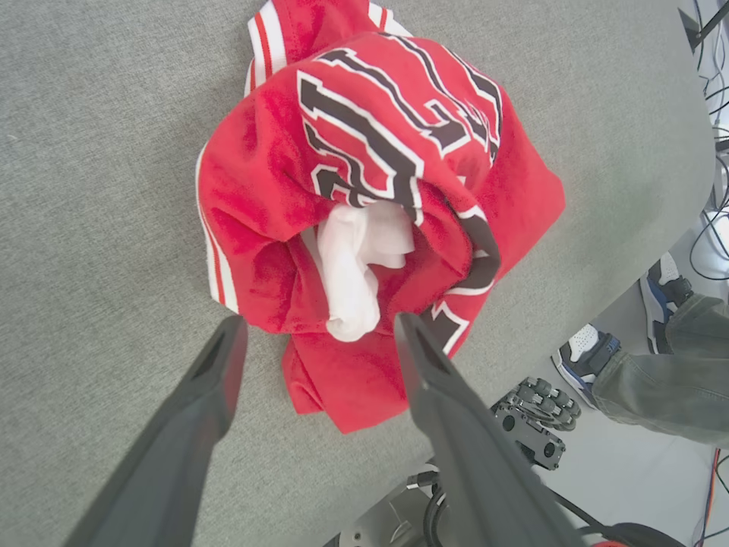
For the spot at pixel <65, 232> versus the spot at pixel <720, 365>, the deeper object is the spot at pixel <720, 365>.
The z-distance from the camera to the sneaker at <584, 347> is 81.2 cm.
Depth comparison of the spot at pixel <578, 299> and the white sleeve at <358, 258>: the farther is the spot at pixel <578, 299>.
